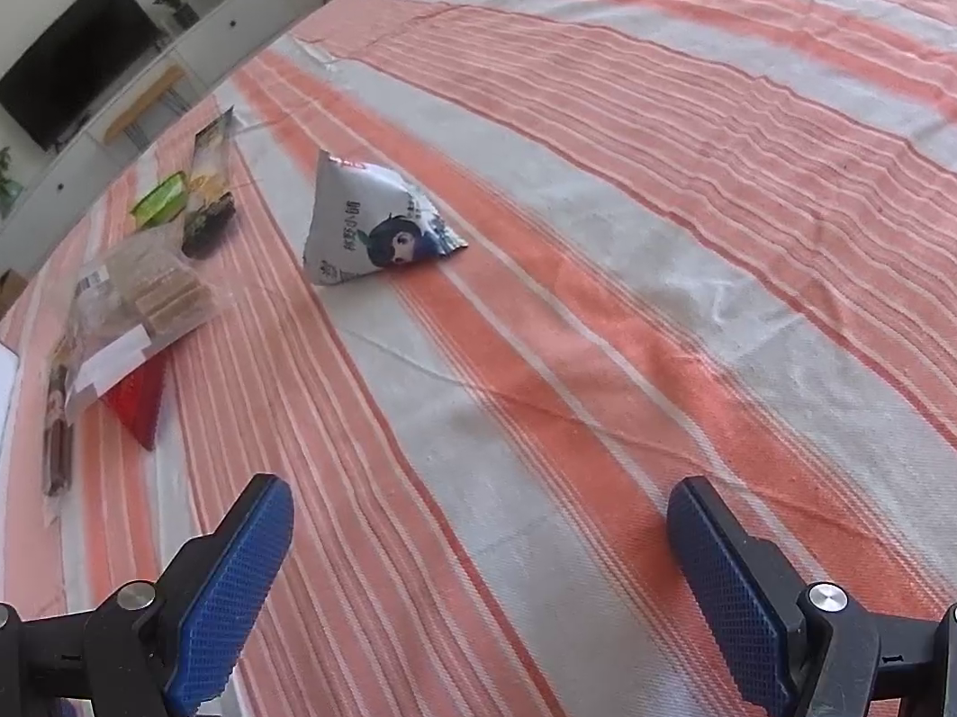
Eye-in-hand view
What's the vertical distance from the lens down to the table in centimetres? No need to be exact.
13 centimeters
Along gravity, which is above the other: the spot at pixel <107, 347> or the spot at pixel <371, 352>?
the spot at pixel <107, 347>
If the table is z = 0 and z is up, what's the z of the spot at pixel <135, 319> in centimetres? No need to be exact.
3 centimeters
